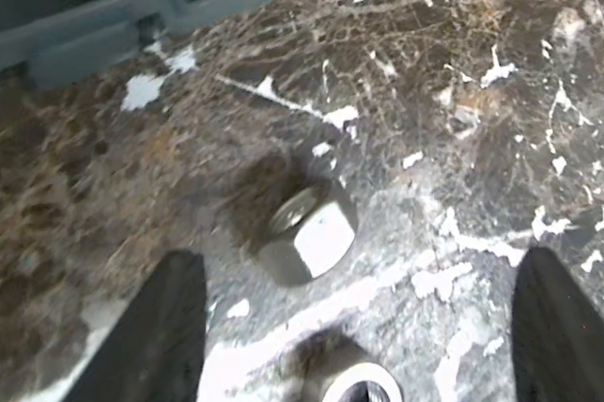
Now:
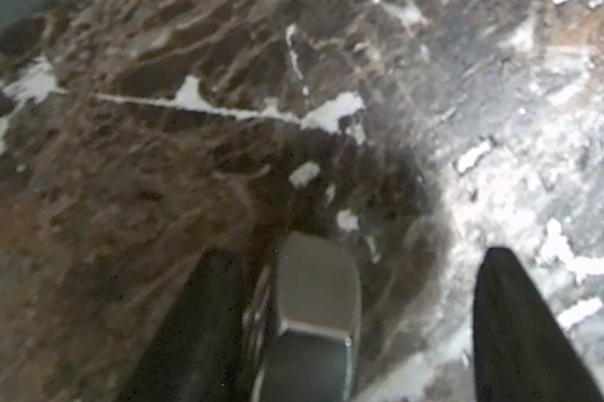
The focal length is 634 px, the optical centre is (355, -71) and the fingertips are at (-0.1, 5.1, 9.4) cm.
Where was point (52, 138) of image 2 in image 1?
[186, 95]
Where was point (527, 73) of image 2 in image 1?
[445, 118]
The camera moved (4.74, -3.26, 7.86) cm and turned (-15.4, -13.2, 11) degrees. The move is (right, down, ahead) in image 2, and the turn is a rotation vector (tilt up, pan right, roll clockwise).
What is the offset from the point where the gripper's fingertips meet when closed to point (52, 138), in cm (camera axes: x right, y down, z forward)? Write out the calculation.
In image 1: (186, 95)
Lens distortion: small
Without the rotation = (186, 95) rotated by (15.4, 13.2, -11) degrees = (356, -67)
Disparity in x = 356 − 52 = 304 px
Pixels from centre = 356 − 355 = 1 px
Depth = (focal length × move right − pixels from centre × move ahead) / disparity = (634 × 4.74 − 1 × 7.86) / 304 = (3005.16 − 7.86) / 304 = 2997.3 / 304 = 9.9 cm
Right of the camera ≈ -4.7 cm
Down from the camera ≈ 3.0 cm
From the fingertips = (right, down, depth) − fingertips = (-4.7, 3.0, 9.9) − (-0.1, 5.1, 9.4) = (-4.6, -2.1, 0.5) cm
Between the fingers? maybe
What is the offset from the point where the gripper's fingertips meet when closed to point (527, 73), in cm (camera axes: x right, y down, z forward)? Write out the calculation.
In image 1: (445, 118)
Lens distortion: small, but non-square pixels can throw off triangulation
Depth ≈ 11.3 cm
Right of the camera ≈ 3.1 cm
Down from the camera ≈ 2.4 cm
From the fingertips = (right, down, depth) − fingertips = (3.1, 2.4, 11.3) − (-0.1, 5.1, 9.4) = (3.2, -2.7, 1.9) cm
Between the fingers? no
